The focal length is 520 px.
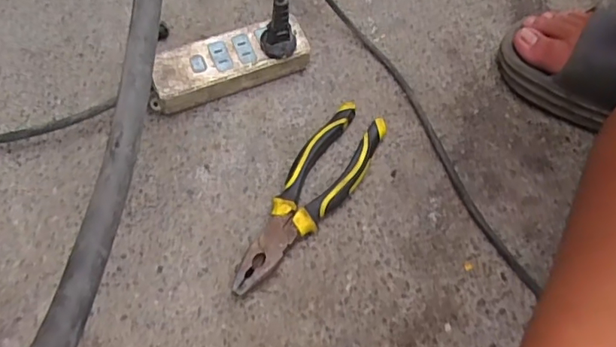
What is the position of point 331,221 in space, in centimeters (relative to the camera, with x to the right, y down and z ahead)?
(2.1, 4.1, 46.4)

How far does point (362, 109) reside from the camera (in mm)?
508

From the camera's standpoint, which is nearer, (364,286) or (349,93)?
(364,286)

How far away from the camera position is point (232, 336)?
0.424 m

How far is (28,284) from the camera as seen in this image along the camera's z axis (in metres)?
0.442

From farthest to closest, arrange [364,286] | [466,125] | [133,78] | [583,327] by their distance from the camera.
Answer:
1. [466,125]
2. [364,286]
3. [133,78]
4. [583,327]

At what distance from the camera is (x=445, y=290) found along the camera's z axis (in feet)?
1.455

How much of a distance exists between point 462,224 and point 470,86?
0.144 m

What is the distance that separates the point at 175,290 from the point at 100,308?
61 mm

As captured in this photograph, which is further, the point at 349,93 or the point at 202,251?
the point at 349,93

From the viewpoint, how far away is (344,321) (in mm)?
432

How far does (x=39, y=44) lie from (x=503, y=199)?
498 millimetres

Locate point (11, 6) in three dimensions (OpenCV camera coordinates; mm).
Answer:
(-335, -189, 571)

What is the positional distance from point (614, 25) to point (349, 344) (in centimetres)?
36.2

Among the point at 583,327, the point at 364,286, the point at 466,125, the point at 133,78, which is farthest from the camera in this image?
the point at 466,125

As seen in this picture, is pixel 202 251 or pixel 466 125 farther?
pixel 466 125

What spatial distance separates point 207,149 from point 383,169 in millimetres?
165

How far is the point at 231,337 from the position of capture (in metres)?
0.424

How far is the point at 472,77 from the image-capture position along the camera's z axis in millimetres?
521

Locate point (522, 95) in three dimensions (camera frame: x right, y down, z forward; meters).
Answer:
(0.209, -0.076, 0.507)

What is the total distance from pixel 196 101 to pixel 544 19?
345 millimetres

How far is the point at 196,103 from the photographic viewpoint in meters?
0.500

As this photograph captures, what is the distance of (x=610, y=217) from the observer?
0.262 m
